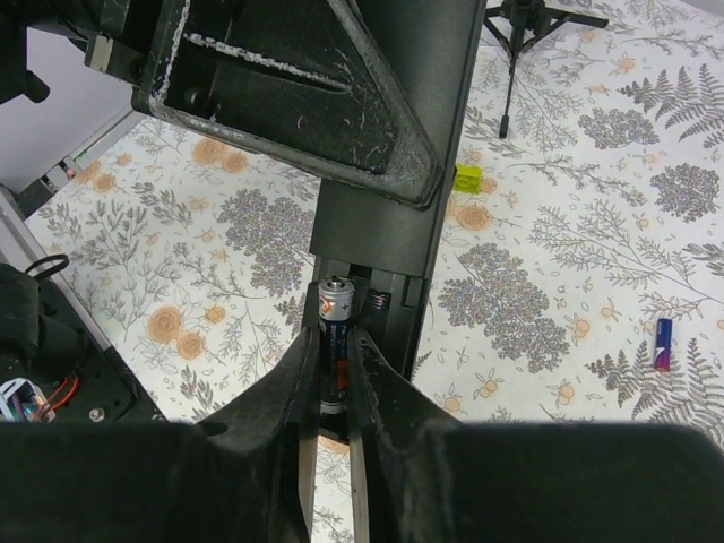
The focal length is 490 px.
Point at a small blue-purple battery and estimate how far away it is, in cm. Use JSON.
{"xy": [662, 333], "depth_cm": 39.9}
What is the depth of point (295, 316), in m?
0.480
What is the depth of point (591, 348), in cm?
41.3
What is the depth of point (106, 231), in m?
0.572
